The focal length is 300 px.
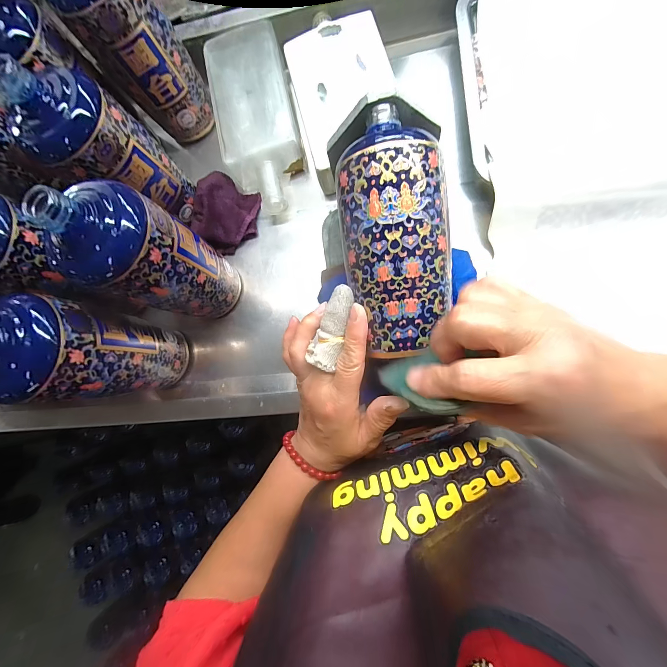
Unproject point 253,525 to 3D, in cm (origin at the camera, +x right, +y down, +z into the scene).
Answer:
(-7.3, 17.6, 27.4)

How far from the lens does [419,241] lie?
20.6 centimetres

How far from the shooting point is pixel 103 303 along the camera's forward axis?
1.054 feet

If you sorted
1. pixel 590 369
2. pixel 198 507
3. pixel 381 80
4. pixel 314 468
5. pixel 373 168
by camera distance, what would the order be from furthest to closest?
1. pixel 198 507
2. pixel 381 80
3. pixel 314 468
4. pixel 373 168
5. pixel 590 369

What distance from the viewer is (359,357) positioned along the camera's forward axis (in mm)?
228

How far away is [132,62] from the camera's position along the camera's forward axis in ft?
0.982

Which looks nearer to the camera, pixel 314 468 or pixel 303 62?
pixel 314 468

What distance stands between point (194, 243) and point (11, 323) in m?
0.138

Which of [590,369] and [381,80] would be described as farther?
[381,80]

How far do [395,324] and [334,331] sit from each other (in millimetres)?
47

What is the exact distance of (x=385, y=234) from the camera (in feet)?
0.681

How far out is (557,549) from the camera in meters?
0.125

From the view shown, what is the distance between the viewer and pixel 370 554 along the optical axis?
0.181 metres

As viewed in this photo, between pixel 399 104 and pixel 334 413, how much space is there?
0.797 feet

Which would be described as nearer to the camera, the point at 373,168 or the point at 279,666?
the point at 279,666

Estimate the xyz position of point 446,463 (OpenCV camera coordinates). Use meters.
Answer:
(0.079, 0.091, 0.211)

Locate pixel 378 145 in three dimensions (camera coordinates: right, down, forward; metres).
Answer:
(0.030, -0.126, 0.201)

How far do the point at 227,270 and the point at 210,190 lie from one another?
0.104 meters

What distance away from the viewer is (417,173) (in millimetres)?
201

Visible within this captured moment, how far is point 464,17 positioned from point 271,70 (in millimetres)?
225

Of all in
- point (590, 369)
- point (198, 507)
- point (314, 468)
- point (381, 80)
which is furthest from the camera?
point (198, 507)

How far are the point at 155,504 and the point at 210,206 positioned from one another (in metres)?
0.857

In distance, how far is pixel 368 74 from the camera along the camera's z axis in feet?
1.054
